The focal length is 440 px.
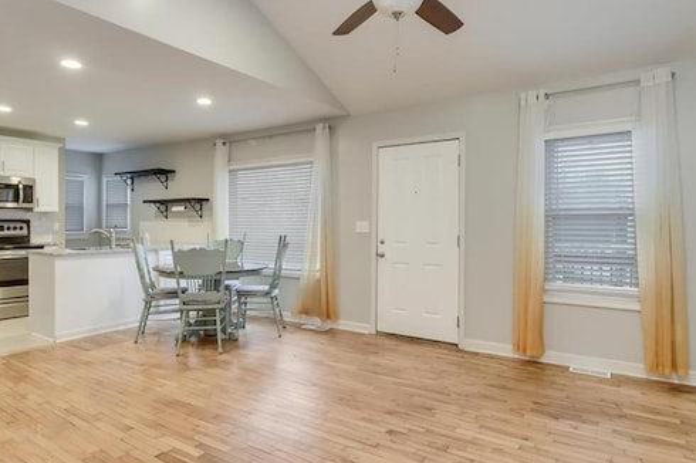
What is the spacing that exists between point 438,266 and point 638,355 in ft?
5.90

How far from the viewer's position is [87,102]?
4.45 metres

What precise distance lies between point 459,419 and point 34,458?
2.29m

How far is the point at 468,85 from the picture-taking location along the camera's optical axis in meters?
4.06

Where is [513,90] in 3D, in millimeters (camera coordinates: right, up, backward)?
(1484, 1265, -3948)

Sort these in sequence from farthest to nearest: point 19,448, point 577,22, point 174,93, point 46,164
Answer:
point 46,164, point 174,93, point 577,22, point 19,448

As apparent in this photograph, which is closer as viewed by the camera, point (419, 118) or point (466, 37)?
point (466, 37)

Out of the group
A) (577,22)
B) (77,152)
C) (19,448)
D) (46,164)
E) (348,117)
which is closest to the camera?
(19,448)

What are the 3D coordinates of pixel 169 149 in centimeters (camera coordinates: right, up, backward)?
(-268, 123, -669)

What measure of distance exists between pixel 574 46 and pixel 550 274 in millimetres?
1849

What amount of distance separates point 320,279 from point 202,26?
284 centimetres

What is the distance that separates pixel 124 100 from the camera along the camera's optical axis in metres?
4.35

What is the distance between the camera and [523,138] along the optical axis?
382 cm

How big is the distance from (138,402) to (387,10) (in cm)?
282

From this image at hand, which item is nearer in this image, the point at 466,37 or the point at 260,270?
the point at 466,37

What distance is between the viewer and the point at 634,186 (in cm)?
338

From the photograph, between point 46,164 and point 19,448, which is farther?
point 46,164

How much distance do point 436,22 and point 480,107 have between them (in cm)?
165

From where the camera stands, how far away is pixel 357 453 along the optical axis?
2.25 metres

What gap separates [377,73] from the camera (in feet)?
13.5

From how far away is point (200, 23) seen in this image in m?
3.22

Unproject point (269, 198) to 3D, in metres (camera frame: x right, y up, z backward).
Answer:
(-1.02, 0.43, -5.74)

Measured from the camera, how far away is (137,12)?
2.81 metres
